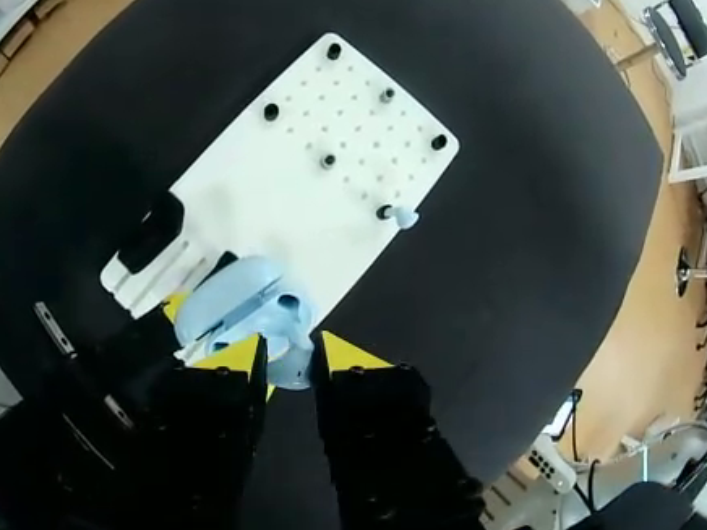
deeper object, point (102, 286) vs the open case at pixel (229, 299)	point (102, 286)
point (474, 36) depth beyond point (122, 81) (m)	0.075
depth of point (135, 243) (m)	0.208
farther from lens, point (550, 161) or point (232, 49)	point (550, 161)
